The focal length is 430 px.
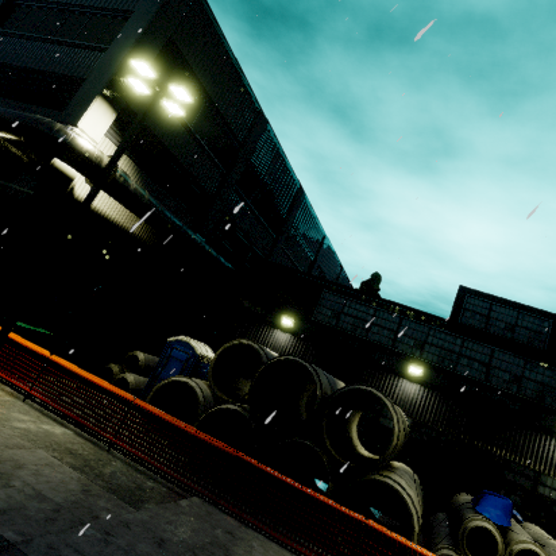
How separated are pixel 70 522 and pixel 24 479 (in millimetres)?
1323

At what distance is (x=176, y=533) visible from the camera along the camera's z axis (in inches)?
306

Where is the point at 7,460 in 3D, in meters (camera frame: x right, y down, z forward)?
(-4.42, 2.99, 8.02)

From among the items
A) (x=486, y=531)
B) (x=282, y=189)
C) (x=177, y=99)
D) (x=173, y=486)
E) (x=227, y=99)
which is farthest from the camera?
(x=282, y=189)

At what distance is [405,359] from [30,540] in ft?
47.6

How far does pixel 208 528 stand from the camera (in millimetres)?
8511

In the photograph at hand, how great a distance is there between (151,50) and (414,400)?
16.6m

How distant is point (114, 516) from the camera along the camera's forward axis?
7.54m

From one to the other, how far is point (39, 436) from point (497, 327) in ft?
60.6

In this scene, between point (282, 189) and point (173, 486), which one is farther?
point (282, 189)

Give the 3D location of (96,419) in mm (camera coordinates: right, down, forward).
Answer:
(-4313, 3369, 11421)

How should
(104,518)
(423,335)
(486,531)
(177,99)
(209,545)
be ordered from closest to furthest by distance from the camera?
(104,518) < (209,545) < (486,531) < (177,99) < (423,335)

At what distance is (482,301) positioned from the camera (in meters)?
20.5

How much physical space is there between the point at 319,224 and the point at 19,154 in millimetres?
23433

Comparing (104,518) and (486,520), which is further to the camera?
(486,520)

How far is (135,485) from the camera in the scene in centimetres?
963

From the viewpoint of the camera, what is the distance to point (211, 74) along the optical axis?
744 inches

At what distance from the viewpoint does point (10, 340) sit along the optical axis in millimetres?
13101

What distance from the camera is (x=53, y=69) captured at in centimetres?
1615

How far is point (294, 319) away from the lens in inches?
789

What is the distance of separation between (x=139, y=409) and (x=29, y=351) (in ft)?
13.2

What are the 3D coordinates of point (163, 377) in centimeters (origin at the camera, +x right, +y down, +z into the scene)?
(-407, 358, 1693)

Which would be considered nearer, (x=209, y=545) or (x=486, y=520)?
(x=209, y=545)
